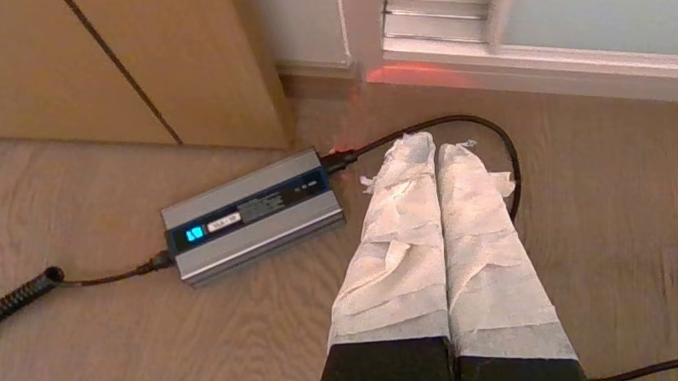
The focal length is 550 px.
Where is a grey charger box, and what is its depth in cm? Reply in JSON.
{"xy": [271, 207], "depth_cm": 74.3}
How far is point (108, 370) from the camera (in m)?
0.71
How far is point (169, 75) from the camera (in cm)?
65.4
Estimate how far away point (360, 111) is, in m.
0.85
